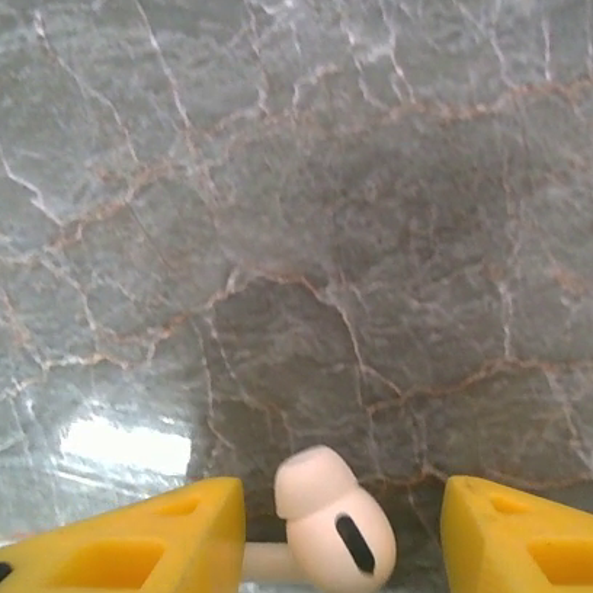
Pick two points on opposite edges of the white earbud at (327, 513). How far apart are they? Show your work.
Actual size ≈ 2.0 cm
Edges: (314, 584), (338, 457)
Apparent size = sqrt((338 - 314)^2 + (584 - 457)^2) = 129 px
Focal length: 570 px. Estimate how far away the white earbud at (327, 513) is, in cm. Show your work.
Depth = focal length * actual size / apparent size = 570 * 2.0 / 129 = 8.8 cm
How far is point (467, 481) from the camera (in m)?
0.09
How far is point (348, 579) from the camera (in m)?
0.09
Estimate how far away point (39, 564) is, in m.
0.06
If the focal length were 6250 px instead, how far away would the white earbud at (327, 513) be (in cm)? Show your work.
Depth = focal length * actual size / apparent size = 6250 * 2.0 / 129 = 96.9 cm
